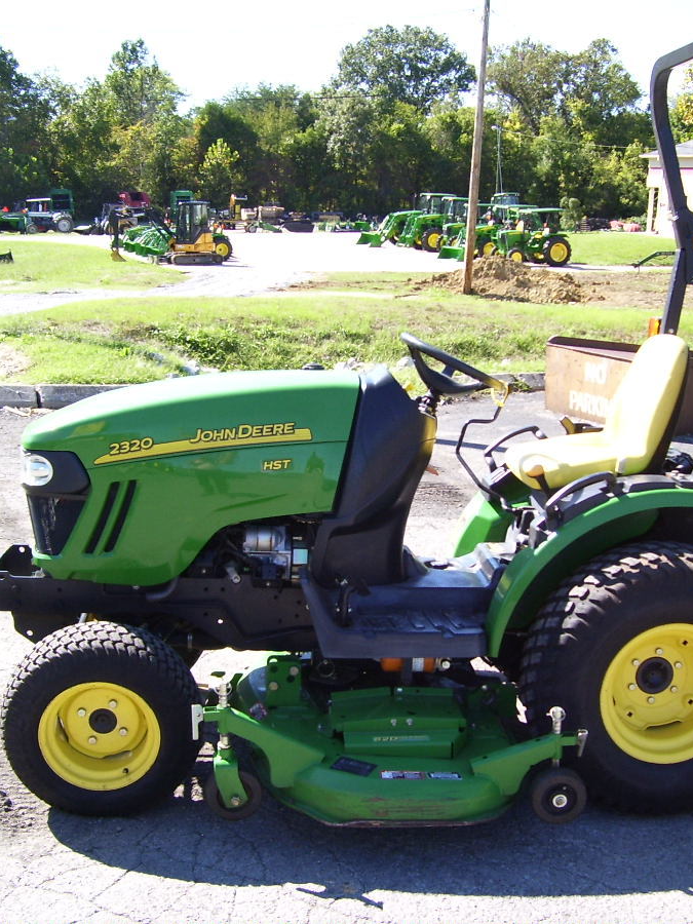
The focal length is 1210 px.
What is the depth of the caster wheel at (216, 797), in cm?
342.1
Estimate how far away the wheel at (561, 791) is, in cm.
349.3
